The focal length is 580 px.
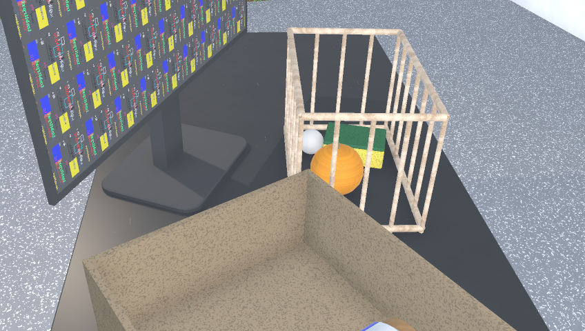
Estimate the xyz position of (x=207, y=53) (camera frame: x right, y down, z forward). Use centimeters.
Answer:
(-14.1, -18.5, 96.0)

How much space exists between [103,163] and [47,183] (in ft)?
1.03

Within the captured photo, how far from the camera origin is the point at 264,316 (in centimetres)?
70.1

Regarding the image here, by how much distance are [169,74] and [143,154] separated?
0.17 m

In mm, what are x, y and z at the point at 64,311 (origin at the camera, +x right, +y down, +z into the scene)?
(-275, 176, 700)

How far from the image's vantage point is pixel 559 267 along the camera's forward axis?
177.5 centimetres

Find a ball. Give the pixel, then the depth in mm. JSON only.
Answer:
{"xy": [312, 141], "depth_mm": 975}

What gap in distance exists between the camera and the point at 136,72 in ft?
2.52

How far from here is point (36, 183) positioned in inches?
79.54

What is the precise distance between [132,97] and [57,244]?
117.4cm

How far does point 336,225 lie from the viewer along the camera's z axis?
28.83 inches

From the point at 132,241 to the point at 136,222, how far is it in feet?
0.70

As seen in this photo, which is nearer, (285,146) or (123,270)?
(123,270)

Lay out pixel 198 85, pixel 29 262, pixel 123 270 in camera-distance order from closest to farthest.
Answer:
pixel 123 270, pixel 198 85, pixel 29 262

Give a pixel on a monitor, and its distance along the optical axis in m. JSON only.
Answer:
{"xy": [118, 87], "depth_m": 0.733}

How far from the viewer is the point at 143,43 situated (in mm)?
767

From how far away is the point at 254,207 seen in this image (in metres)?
0.72

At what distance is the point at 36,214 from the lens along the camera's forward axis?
188.8 cm

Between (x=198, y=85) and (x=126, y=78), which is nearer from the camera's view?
(x=126, y=78)
